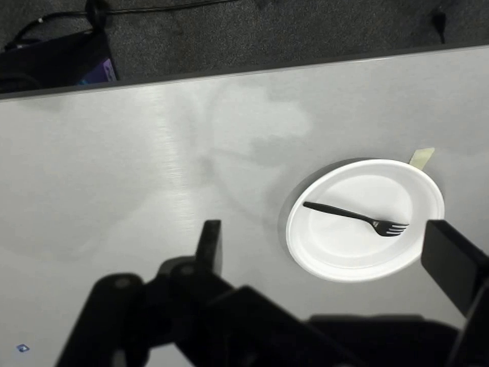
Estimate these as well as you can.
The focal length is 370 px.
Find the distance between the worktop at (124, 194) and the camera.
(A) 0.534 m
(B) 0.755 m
A
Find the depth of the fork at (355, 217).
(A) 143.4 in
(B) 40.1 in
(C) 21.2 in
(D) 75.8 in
C
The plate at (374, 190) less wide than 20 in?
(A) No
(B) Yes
B
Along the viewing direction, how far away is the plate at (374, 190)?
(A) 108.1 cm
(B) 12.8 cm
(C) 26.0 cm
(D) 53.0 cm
D
